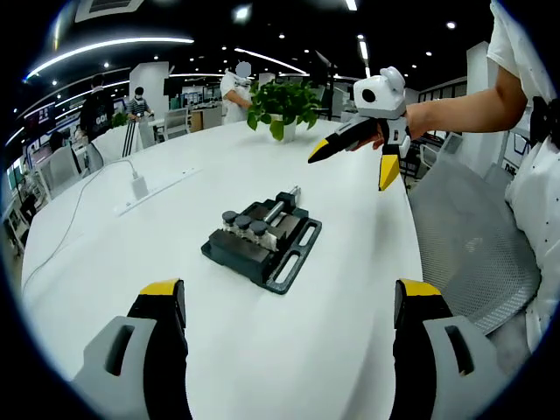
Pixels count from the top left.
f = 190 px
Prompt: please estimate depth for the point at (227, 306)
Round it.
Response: Depth: 18cm.

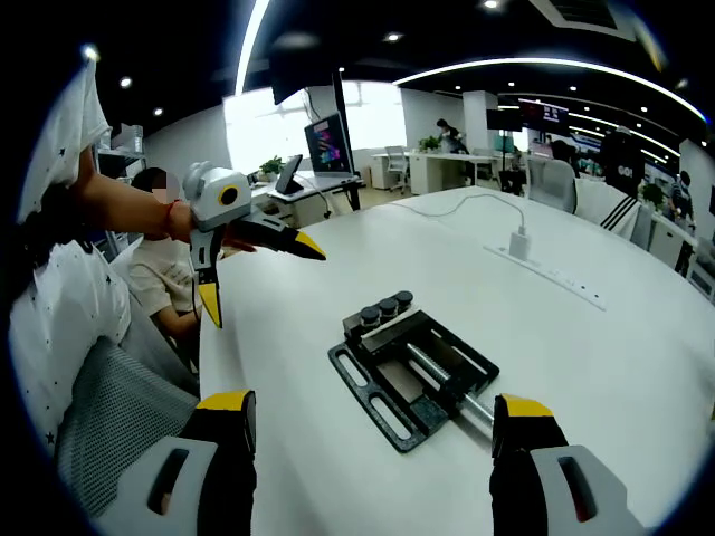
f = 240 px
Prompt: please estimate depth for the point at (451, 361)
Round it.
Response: Depth: 22cm.

